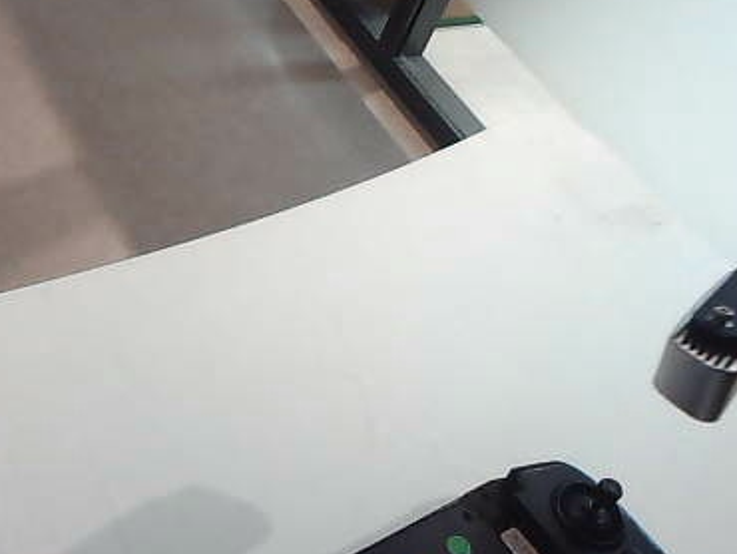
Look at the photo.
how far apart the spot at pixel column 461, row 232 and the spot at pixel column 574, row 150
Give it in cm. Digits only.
14.1

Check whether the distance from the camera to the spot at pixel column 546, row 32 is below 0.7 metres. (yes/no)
No

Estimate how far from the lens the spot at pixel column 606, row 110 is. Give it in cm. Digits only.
153.5

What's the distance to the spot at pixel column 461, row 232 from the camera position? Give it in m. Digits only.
0.538

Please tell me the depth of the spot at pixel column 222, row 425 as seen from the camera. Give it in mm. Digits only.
397

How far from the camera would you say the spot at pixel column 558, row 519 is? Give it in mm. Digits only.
385

